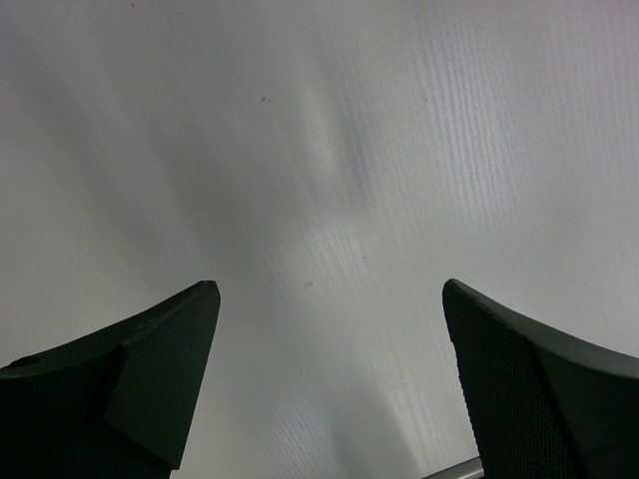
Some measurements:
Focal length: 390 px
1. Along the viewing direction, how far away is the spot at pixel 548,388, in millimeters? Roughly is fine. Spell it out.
seventy-six millimetres
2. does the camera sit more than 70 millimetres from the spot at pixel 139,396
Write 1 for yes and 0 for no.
1
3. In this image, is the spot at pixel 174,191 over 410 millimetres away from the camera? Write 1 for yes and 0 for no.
0
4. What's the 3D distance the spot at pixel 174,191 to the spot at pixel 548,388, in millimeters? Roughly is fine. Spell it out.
one hundred eighty-six millimetres
